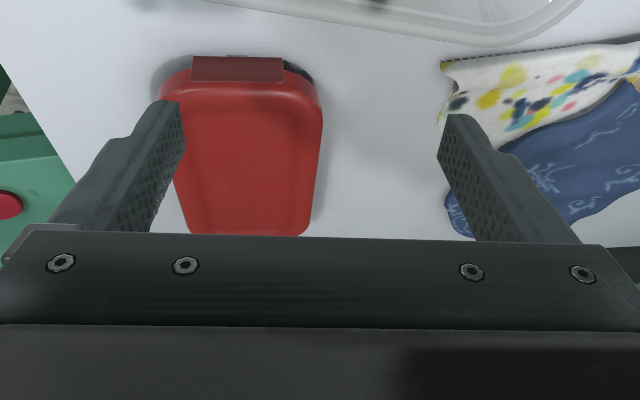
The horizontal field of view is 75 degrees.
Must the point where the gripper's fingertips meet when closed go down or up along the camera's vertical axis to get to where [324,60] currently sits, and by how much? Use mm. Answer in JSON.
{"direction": "up", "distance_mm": 54}

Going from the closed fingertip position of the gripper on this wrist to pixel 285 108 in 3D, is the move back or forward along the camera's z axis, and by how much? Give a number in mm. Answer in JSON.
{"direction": "forward", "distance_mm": 77}

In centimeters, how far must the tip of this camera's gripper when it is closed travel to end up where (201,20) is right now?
10.3

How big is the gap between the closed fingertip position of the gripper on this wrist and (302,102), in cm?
7.5

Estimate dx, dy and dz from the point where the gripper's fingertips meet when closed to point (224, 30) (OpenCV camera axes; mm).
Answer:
(-49, -63, 58)

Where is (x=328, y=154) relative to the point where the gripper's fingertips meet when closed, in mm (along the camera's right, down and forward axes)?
(8, -7, 149)

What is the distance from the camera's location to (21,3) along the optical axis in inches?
7.80

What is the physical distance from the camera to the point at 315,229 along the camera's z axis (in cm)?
39.8

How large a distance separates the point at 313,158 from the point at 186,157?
0.081m

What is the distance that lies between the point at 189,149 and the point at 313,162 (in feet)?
0.260

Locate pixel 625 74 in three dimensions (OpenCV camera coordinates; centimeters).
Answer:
(19.6, -8.0, 26.5)

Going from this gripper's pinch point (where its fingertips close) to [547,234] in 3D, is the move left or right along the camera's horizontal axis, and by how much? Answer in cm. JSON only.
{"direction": "right", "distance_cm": 5.9}

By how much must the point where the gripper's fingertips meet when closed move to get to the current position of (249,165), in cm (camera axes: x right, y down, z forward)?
(-4.5, 0.4, 11.5)

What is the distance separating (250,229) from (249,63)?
0.499 feet

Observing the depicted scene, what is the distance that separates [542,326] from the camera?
0.067m

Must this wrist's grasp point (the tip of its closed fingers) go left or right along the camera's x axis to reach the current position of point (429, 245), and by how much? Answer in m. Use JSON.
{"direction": "right", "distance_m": 0.023}

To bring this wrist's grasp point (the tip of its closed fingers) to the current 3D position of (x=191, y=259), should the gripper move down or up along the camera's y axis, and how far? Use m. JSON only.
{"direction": "down", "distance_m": 0.038}

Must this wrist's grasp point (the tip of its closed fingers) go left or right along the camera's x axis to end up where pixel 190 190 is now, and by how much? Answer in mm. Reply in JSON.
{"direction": "left", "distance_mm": 87}

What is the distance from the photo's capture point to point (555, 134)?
30.3 cm

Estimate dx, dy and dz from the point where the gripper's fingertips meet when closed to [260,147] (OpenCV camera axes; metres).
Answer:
(-0.036, -0.006, 0.102)
